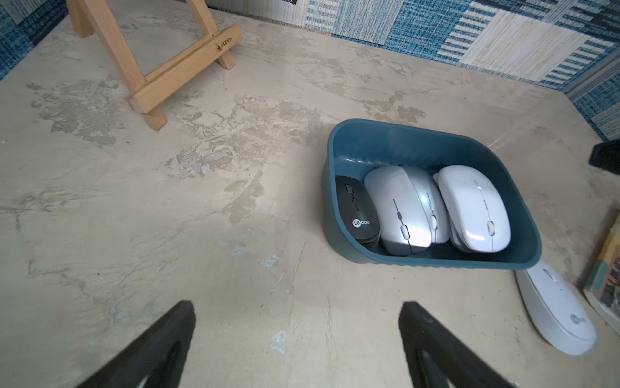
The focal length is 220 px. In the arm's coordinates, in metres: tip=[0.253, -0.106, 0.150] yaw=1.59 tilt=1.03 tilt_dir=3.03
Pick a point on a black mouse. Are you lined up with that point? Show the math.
Black mouse: at (358, 213)
Spot straight below the gripper: (269, 320)
Offset right in the picture ≈ 0.091 m
Offset up in the picture ≈ 0.098 m
Picture right, in the arm's axes = (cos(yaw), sin(yaw)) = (cos(1.59), sin(1.59)) = (-0.019, 1.000)
Picture up, in the arm's axes = (-sin(yaw), cos(yaw)) = (-1.000, -0.019)
Move = offset right × picture right + offset up × picture up = 0.091 × (-0.019, 1.000) + 0.098 × (-1.000, -0.019) = (-0.100, 0.089) m
Target = tip + move = (0.253, -0.106) + (-0.100, 0.089) = (0.153, -0.017) m
Distance to move = √((-0.100)² + 0.089²) = 0.134 m
Lined up (within 0.02 m)? 0.134 ≥ 0.02, so no
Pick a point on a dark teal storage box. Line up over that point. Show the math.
Dark teal storage box: at (366, 144)
Spot straight below the gripper: (269, 320)
Offset right in the picture ≈ 0.114 m
Offset up in the picture ≈ 0.193 m
Picture right, in the arm's axes = (cos(yaw), sin(yaw)) = (cos(1.59), sin(1.59)) = (-0.019, 1.000)
Picture up, in the arm's axes = (-sin(yaw), cos(yaw)) = (-1.000, -0.019)
Move = offset right × picture right + offset up × picture up = 0.114 × (-0.019, 1.000) + 0.193 × (-1.000, -0.019) = (-0.195, 0.110) m
Target = tip + move = (0.253, -0.106) + (-0.195, 0.110) = (0.058, 0.004) m
Distance to move = √((-0.195)² + 0.110²) = 0.224 m
Already lined up (within 0.02 m)? 0.224 ≥ 0.02, so no
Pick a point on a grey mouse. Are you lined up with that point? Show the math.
Grey mouse: at (427, 190)
Spot straight below the gripper: (269, 320)
Offset right in the picture ≈ 0.186 m
Offset up in the picture ≈ 0.133 m
Picture right, in the arm's axes = (cos(yaw), sin(yaw)) = (cos(1.59), sin(1.59)) = (-0.019, 1.000)
Picture up, in the arm's axes = (-sin(yaw), cos(yaw)) = (-1.000, -0.019)
Move = offset right × picture right + offset up × picture up = 0.186 × (-0.019, 1.000) + 0.133 × (-1.000, -0.019) = (-0.137, 0.183) m
Target = tip + move = (0.253, -0.106) + (-0.137, 0.183) = (0.116, 0.077) m
Distance to move = √((-0.137)² + 0.183²) = 0.229 m
Lined up (within 0.02 m)? 0.229 ≥ 0.02, so no
